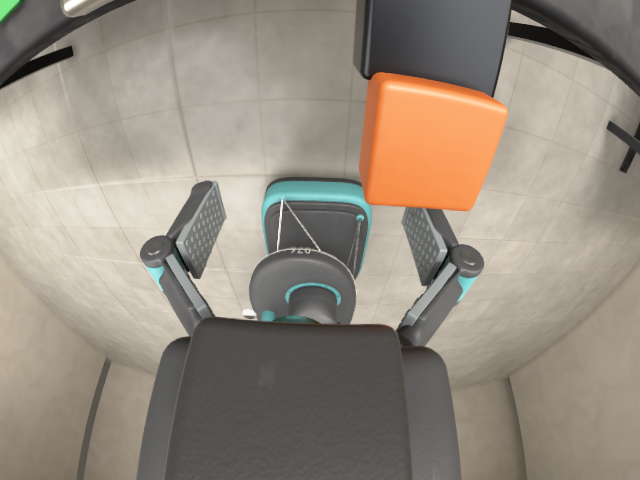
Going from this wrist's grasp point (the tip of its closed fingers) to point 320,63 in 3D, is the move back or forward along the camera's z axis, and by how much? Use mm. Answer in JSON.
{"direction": "forward", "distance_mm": 569}

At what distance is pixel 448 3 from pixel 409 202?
0.05m

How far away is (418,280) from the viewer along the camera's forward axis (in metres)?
1.46

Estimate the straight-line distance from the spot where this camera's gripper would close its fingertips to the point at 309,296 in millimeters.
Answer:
646

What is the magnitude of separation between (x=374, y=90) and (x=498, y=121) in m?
0.03

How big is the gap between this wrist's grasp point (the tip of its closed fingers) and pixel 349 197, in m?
0.79

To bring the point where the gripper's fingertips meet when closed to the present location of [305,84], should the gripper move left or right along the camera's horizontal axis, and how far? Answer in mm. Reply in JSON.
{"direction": "left", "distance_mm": 43}

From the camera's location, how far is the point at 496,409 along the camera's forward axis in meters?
3.28

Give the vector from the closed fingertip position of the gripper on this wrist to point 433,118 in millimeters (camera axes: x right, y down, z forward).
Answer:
(26, -4, -89)

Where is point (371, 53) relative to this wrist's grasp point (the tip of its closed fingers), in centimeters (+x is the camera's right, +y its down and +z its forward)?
(1.4, -1.9, -8.8)

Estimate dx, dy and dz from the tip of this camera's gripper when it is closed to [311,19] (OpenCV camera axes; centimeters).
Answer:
(-2.2, -62.9, 46.6)

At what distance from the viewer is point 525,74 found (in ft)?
2.07

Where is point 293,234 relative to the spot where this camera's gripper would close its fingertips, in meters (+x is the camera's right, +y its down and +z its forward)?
(-0.093, 0.000, 0.838)

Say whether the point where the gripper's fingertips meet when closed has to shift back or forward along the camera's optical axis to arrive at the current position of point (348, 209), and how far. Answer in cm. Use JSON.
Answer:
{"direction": "forward", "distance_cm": 77.3}

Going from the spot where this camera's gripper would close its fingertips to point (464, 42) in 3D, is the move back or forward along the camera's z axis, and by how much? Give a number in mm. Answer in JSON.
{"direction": "back", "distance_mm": 93}

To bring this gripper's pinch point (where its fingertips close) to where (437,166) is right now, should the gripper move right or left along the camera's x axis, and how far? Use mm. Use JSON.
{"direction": "right", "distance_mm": 29}

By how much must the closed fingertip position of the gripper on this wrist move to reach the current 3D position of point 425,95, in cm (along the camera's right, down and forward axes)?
(2.3, -0.7, -9.2)

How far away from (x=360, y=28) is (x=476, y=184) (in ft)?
0.15

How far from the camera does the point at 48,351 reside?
2.15m

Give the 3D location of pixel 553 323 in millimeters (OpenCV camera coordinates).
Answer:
(2613, 934, 2087)
